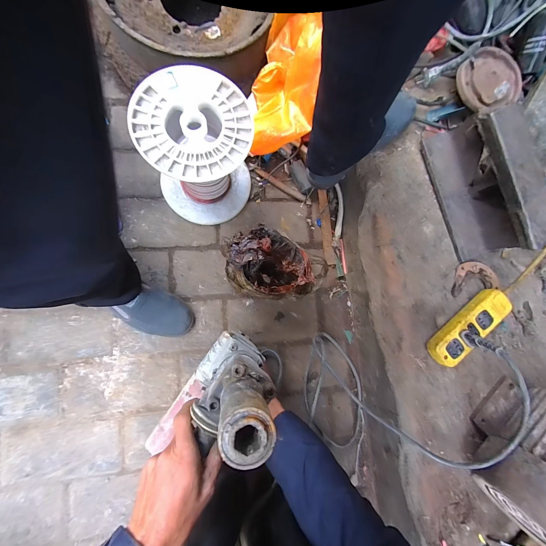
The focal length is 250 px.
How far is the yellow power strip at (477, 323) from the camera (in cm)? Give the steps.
Edge pixels: (434, 360), (504, 293)
Physical size ≈ 19.7 cm
Size in pixels = √((504 − 434)² + (360 − 293)²) = 97 px
Depth = focal length × physical size / size in pixels = 250 × 19.7 / 97 = 50.8 cm
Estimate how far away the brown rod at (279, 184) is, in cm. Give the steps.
Edge pixels: (252, 169), (306, 201)
Physical size ≈ 16.5 cm
Size in pixels = √((306 − 252)² + (201 − 169)²) = 63 px
Depth = focal length × physical size / size in pixels = 250 × 16.5 / 63 = 65.5 cm
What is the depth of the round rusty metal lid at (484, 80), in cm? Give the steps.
Edge pixels: (487, 46), (487, 113)
Physical size ≈ 14.0 cm
Size in pixels = 113 − 46 = 67 px
Depth = focal length × physical size / size in pixels = 250 × 14.0 / 67 = 52.2 cm
